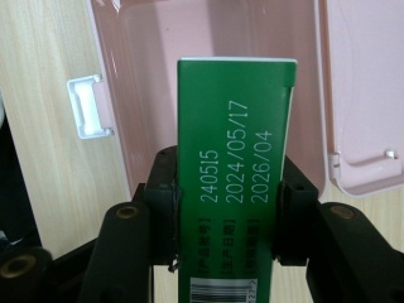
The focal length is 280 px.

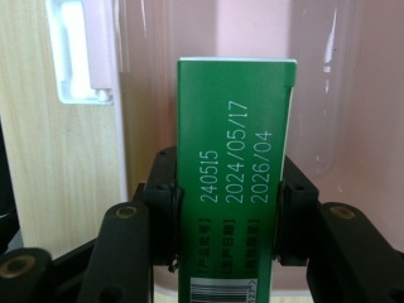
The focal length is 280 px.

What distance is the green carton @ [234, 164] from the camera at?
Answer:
74 mm
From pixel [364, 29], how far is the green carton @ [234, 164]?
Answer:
208 mm
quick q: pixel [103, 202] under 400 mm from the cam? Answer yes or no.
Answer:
yes
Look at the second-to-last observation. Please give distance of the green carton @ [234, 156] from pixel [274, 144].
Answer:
11 mm
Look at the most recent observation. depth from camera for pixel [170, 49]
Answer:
217 mm
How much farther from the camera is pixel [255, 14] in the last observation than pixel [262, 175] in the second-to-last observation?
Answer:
136 mm
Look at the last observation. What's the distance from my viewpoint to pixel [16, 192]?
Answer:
247 mm
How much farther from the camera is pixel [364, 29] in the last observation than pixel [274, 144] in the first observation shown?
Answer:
143 mm
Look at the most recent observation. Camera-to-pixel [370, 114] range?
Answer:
203 mm
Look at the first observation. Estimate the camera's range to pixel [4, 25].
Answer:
281 mm
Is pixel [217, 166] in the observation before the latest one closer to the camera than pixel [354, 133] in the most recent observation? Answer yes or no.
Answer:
yes
